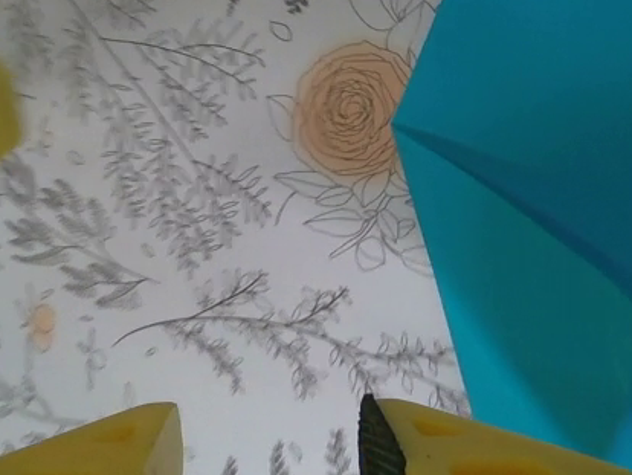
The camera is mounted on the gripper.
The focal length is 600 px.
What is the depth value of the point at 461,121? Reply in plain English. The depth is 15.7 cm.
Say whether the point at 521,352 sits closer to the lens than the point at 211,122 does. yes
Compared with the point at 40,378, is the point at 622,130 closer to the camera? yes
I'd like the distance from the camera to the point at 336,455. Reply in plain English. The depth is 17.5 cm.
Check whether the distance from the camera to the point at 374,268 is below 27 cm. yes
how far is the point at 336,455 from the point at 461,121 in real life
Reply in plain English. About 10.0 cm.
